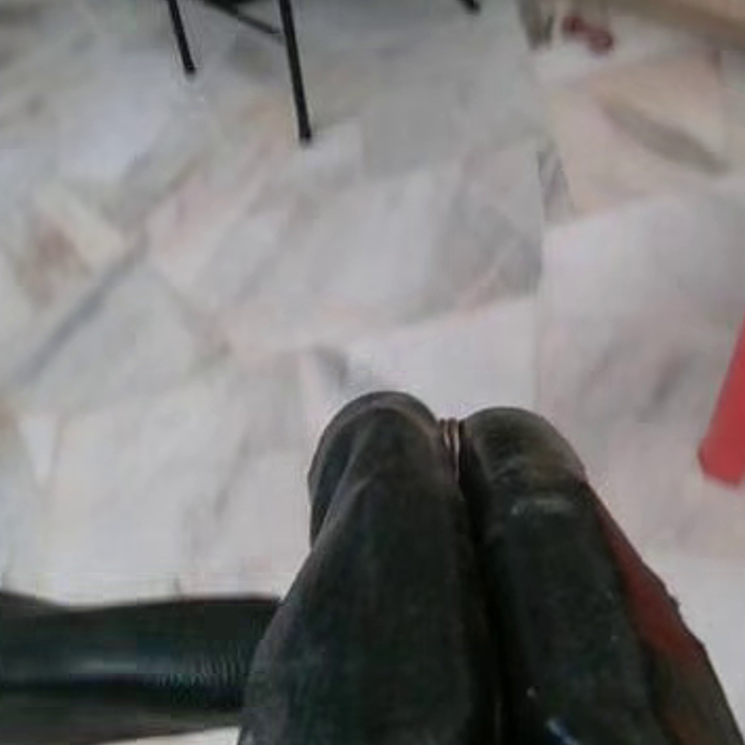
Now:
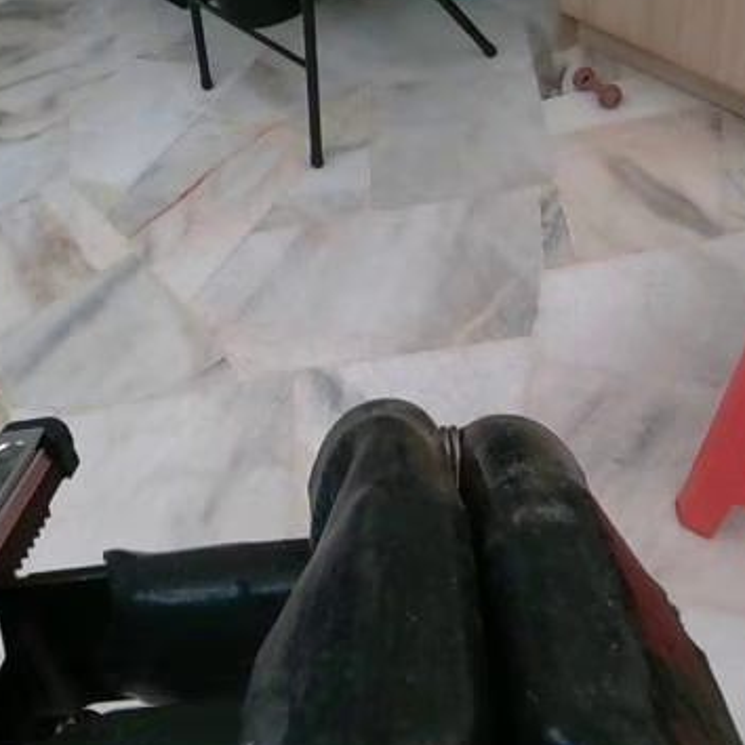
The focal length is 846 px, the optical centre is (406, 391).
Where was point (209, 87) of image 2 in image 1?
[191, 71]
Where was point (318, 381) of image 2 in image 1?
[323, 360]
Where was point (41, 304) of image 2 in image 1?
[40, 306]
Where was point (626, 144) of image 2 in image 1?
[621, 87]
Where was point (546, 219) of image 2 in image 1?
[544, 174]
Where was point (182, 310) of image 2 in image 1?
[180, 301]
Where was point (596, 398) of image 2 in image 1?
[609, 352]
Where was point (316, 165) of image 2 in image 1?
[305, 141]
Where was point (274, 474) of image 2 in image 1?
[284, 459]
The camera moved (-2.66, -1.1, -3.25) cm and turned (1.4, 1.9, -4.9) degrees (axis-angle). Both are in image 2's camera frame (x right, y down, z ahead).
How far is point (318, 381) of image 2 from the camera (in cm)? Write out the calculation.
Match in image 1: (323, 360)
Lens distortion: small
Corrected for the turn = (323, 360) rotated by (-1.4, -1.9, 4.9) degrees = (297, 372)
Disparity in x = 297 − 318 = -21 px
Pixels from centre = 297 − 406 = -109 px
Depth = (focal length × move right − pixels from centre × move ahead) / disparity = (846 × (-2.66) − (-109) × (-3.25)) / (-21) = (-2250.36 − 354.25) / (-21) = -2604.61 / (-21) = 124.0 cm
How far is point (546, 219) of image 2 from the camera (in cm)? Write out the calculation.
Match in image 1: (544, 174)
Lens distortion: small
Corrected for the turn = (544, 174) rotated by (-1.4, -1.9, 4.9) degrees = (532, 208)
Disparity in x = 532 − 546 = -14 px
Pixels from centre = 532 − 406 = 126 px
Depth = (focal length × move right − pixels from centre × move ahead) / disparity = (846 × (-2.66) − 126 × (-3.25)) / (-14) = (-2250.36 − (-409.5)) / (-14) = -1840.86 / (-14) = 131.5 cm
